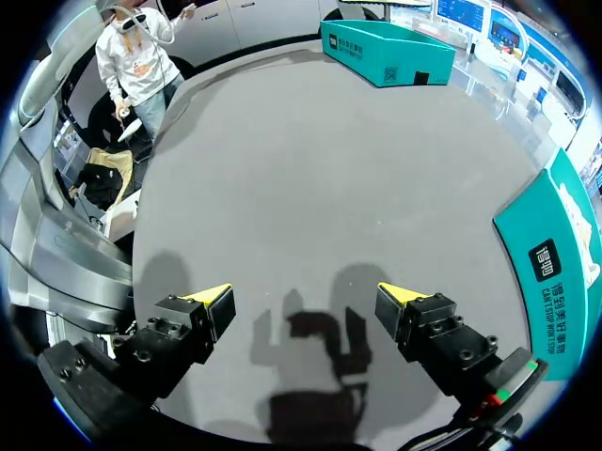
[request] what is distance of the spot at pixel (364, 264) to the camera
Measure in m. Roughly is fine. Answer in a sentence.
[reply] I'd estimate 0.23 meters.
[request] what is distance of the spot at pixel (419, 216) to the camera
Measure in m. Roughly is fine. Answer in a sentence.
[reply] I'd estimate 0.24 meters.
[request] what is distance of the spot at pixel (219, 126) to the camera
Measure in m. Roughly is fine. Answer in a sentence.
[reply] I'd estimate 0.39 meters.
